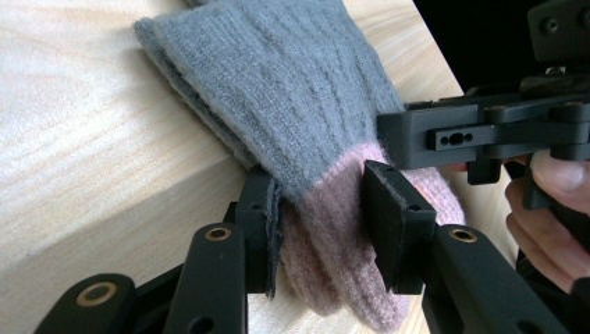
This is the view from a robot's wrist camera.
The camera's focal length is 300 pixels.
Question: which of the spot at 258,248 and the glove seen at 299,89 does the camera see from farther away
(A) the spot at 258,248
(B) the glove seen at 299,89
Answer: (B)

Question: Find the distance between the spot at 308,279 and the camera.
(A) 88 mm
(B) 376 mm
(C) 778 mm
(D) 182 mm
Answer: (A)

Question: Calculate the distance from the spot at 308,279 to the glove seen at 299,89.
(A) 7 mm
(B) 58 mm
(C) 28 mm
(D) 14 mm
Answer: (B)

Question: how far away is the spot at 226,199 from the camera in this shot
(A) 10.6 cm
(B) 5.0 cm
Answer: (A)

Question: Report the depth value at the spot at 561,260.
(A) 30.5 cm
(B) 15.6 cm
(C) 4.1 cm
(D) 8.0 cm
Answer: (B)

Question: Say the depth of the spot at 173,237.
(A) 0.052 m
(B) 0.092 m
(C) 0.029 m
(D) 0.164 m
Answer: (B)

